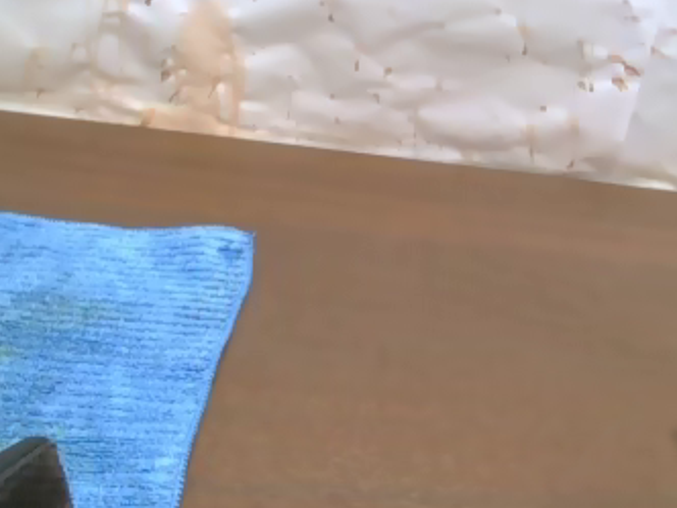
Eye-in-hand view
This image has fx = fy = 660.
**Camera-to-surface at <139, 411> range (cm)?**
around 31.8cm

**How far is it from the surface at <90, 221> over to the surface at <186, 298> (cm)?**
around 11.5cm

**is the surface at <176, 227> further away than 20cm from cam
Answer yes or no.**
yes

